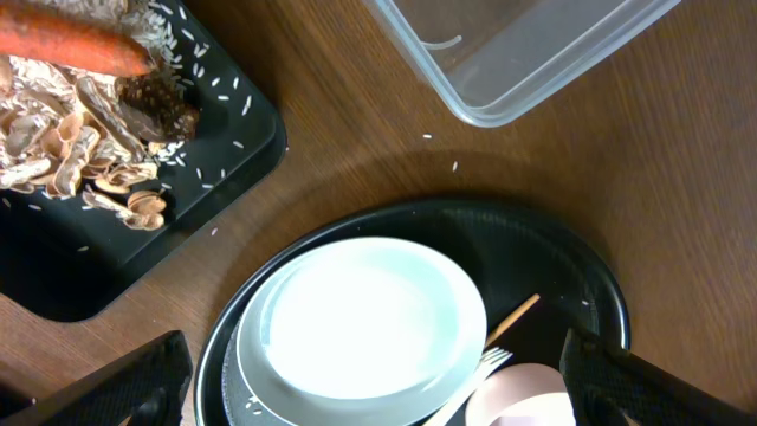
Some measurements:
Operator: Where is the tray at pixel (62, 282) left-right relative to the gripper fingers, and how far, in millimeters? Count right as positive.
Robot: -205
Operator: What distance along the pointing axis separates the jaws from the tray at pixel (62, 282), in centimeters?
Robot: 13.0
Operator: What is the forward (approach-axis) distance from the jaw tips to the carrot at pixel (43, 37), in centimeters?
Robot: 12.5
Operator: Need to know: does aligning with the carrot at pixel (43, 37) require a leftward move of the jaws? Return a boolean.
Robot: True
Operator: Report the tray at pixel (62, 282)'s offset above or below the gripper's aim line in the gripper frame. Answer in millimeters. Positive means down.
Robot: 76
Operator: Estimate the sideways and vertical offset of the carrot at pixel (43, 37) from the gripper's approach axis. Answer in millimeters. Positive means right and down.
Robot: (-157, -68)
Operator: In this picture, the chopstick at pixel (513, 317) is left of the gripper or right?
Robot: right
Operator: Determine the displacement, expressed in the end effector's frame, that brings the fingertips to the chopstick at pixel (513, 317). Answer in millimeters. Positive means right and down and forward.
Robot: (112, 147, 179)
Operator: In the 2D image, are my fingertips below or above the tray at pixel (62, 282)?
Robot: Below
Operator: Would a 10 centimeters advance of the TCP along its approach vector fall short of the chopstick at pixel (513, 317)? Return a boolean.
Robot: True
